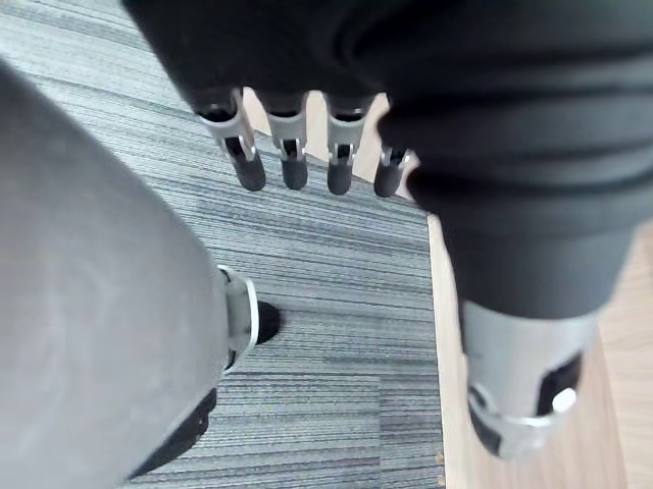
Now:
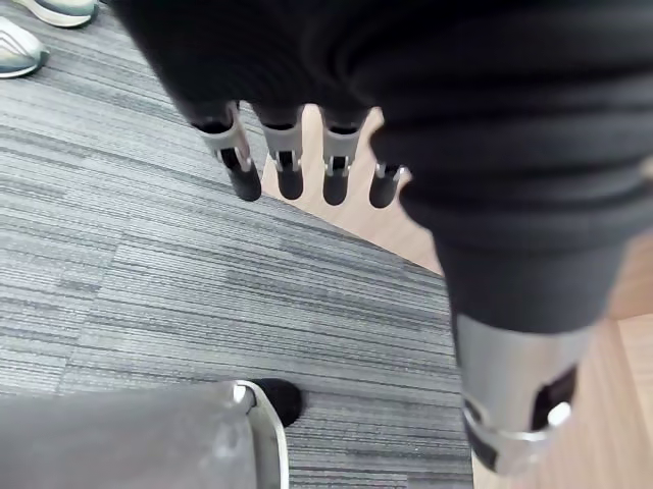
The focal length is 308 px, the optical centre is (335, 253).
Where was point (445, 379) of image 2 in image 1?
[415, 297]
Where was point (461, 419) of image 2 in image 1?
[429, 330]
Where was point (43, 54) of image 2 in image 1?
out of view
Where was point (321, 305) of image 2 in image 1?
[295, 232]
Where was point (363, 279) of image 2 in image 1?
[336, 208]
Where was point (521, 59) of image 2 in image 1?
on the gripper
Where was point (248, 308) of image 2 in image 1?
[222, 236]
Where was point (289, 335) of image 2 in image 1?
[264, 261]
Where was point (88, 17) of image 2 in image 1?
out of view
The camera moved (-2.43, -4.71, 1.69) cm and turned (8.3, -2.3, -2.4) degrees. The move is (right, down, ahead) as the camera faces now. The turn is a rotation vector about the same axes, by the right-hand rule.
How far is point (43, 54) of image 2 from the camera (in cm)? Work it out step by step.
Match in image 1: out of view, so can't triangulate
Estimated depth ≈ 53.0 cm
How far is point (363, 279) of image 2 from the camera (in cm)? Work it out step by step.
Match in image 1: (336, 208)
Lens distortion: small
With the camera's turn undone = (336, 208) rotated by (-8.3, 2.3, 2.4) degrees = (349, 253)
Parallax in y = 253 − 279 = -26 px
Pixels from centre = 253 − 253 = 0 px
Depth = (focal length × move down − pixels from centre × move ahead) ÷ parallax = (308 × (-4.71) − 0 × 1.69) ÷ (-26) = (-1450.68 − 0) ÷ (-26) = -1450.68 ÷ (-26) = 55.8 cm
